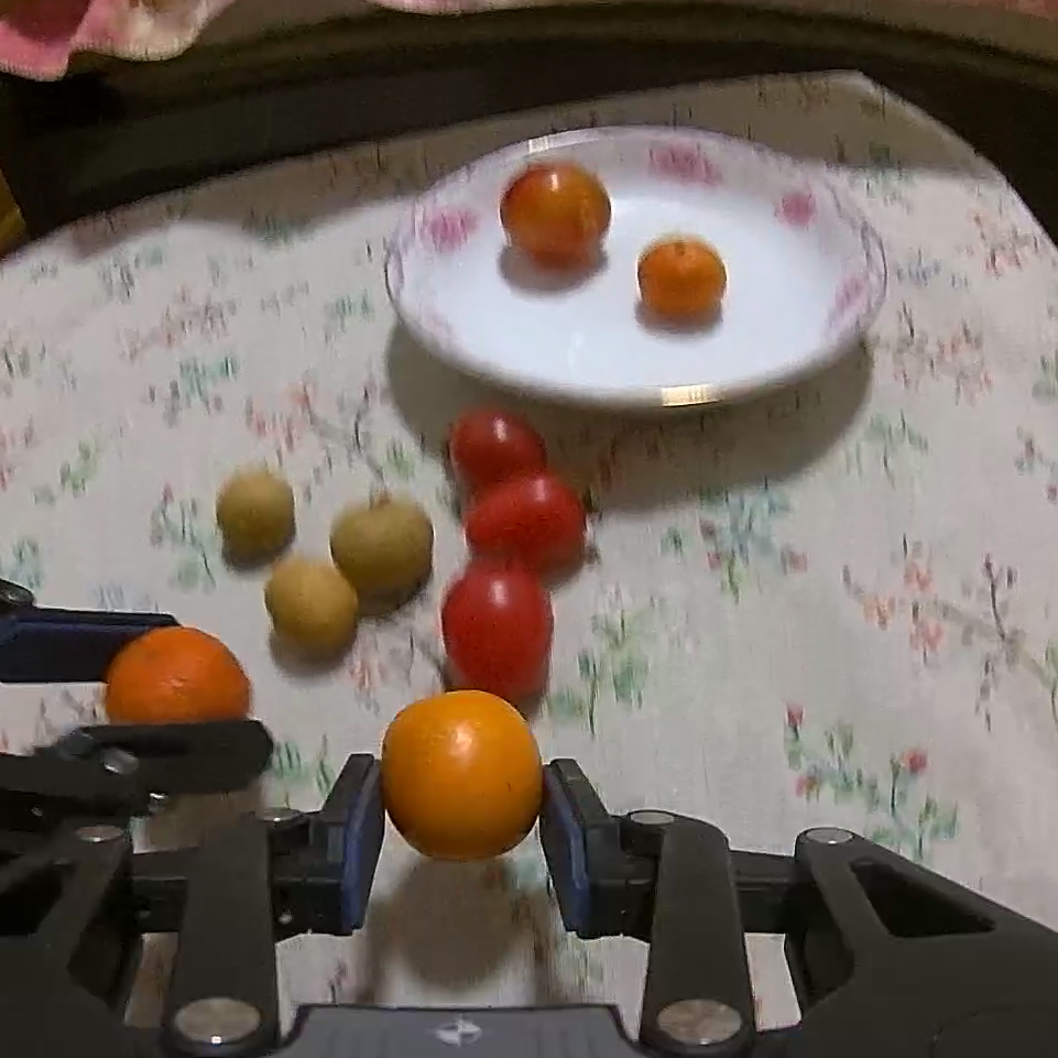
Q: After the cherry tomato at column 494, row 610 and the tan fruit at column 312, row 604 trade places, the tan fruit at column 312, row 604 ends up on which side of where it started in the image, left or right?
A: Right.
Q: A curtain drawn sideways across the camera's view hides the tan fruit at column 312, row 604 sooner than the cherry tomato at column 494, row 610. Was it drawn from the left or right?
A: Left.
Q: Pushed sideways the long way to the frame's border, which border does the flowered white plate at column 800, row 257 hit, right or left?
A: Left.
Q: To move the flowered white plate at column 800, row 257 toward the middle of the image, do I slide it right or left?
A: Left.
